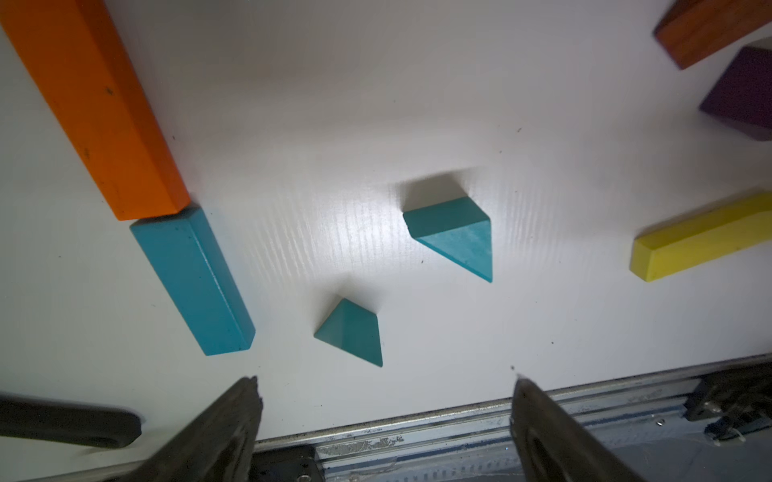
Measure the teal bar near x=192, y=279 for me, longest side. Answer in millimetres.
=> 90 millimeters
Find the depth of the orange bar near x=95, y=105. Answer in millimetres.
=> 107 millimeters
